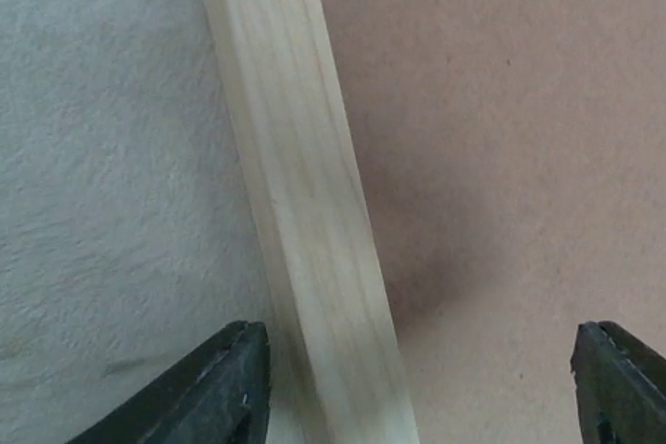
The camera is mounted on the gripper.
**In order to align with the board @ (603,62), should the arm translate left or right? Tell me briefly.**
Confirmed: right.

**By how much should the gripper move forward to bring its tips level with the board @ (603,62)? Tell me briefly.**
Still 6.8 cm.

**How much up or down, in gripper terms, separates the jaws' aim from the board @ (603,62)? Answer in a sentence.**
That's 3.0 cm up, gripper frame.

